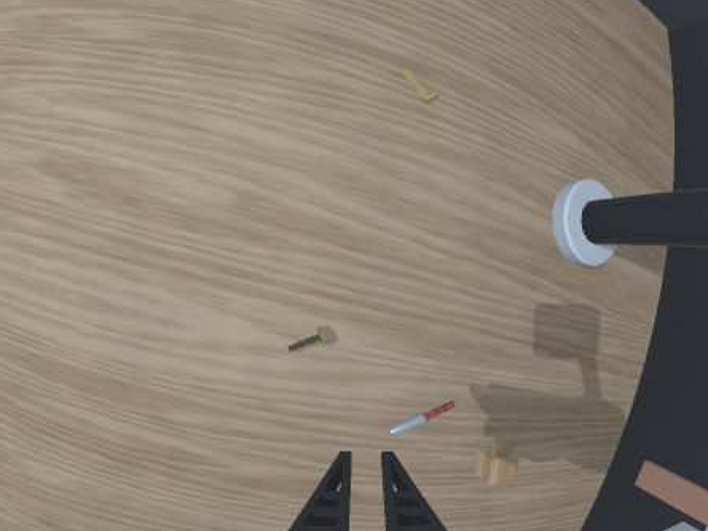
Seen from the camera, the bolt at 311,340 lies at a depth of 11.2 in.
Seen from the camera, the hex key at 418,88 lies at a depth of 11.9 in.
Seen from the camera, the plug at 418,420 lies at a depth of 12.0 in.
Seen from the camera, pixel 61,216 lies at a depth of 9.7 in.
